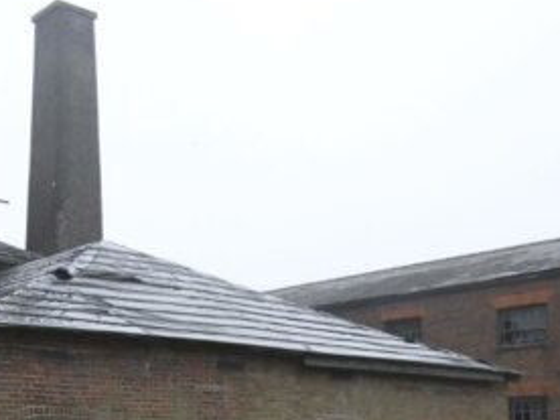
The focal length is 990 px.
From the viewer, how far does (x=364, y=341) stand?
1872cm

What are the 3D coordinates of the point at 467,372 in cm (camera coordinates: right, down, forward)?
(363, 319, 1947)

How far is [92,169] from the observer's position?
24.8 metres

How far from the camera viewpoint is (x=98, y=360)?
13.7m

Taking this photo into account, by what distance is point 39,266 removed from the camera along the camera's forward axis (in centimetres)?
1751

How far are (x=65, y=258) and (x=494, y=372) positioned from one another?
8.81 metres

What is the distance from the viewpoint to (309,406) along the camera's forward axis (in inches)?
649

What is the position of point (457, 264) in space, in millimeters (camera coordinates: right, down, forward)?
(5634, 1814, 32308)

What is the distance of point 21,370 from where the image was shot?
42.2ft

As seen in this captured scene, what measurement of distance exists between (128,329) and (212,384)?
5.87ft

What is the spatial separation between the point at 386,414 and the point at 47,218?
1043 cm

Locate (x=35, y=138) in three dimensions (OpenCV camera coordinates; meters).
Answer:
(-6.18, -1.77, 24.79)

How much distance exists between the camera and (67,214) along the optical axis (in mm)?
24062

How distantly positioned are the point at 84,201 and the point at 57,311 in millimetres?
10895

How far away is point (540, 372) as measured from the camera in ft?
88.4

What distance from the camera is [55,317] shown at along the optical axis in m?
13.5
